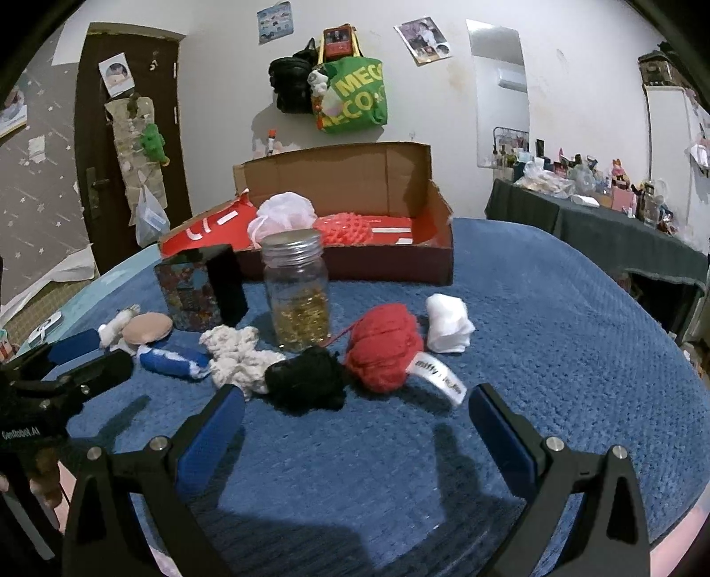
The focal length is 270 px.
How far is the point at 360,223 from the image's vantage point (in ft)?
0.96

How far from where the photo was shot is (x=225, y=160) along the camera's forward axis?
1296 millimetres

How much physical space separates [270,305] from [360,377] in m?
0.08

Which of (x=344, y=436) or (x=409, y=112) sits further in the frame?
(x=409, y=112)

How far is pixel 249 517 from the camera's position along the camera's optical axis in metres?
0.09

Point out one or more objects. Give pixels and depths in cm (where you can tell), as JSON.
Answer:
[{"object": "blue blanket", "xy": [555, 320], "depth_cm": 19.0}, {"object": "red knobbly ball", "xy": [344, 231], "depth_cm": 27.6}, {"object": "white cloth ball", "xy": [448, 329], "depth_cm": 16.8}, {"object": "clear jar", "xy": [300, 293]}, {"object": "cardboard box", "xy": [351, 178], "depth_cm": 44.6}]

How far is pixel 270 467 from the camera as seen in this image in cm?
11.1

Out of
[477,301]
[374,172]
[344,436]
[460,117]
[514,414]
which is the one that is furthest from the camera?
[460,117]

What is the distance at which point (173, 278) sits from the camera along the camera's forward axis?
0.19 meters

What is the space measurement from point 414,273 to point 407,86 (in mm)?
1273

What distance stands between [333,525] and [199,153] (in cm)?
185.2

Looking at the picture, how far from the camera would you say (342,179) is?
0.45 metres

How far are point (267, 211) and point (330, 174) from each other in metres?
0.16

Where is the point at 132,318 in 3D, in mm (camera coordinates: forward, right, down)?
(198, -216, 11)

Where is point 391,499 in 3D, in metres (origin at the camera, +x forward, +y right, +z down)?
(0.096, 0.015, 0.082)

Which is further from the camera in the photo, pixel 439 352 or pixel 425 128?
pixel 425 128

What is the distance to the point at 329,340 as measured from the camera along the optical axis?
0.20 metres

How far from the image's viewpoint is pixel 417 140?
112.0 cm
